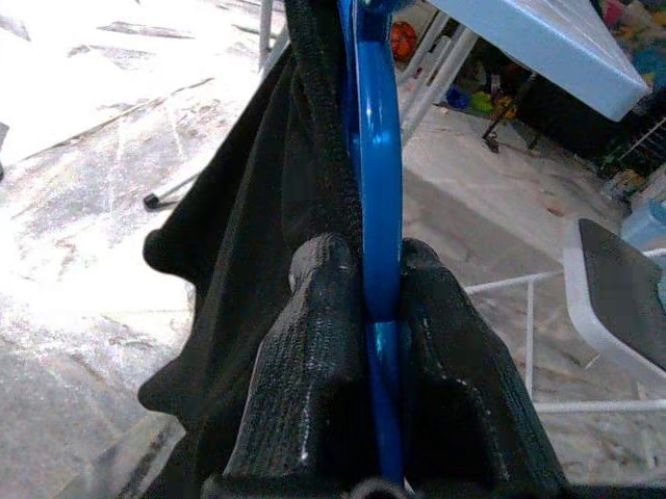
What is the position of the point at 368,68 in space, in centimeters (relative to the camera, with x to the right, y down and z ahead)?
(0.7, -3.2, 7.7)

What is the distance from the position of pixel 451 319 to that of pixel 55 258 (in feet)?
3.105

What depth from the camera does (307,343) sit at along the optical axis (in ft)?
0.200

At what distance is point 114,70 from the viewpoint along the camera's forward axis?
124.0 centimetres

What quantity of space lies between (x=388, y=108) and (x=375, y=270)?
29 mm

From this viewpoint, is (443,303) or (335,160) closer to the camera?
(443,303)

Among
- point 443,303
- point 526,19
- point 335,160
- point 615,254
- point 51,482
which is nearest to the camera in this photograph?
point 443,303

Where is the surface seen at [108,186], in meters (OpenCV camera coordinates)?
(-0.515, -0.133, 0.977)

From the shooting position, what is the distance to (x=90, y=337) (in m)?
0.766

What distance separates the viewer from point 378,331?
74mm

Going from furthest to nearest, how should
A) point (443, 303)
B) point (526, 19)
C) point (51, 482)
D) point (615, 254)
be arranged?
point (615, 254), point (51, 482), point (526, 19), point (443, 303)

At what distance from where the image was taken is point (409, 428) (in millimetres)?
64

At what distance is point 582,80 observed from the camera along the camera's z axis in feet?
1.530

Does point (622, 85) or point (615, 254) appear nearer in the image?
point (622, 85)

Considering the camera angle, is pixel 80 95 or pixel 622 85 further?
pixel 80 95

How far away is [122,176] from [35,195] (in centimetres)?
18.1

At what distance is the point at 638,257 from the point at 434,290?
107.5cm

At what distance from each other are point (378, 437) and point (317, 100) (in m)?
0.079

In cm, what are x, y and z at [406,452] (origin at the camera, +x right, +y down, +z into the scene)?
(1.2, 3.3, 6.6)

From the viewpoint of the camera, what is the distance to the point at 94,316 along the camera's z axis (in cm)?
79.0

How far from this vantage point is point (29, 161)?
936 mm

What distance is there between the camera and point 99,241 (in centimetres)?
88.5

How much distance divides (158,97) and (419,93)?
2.522ft
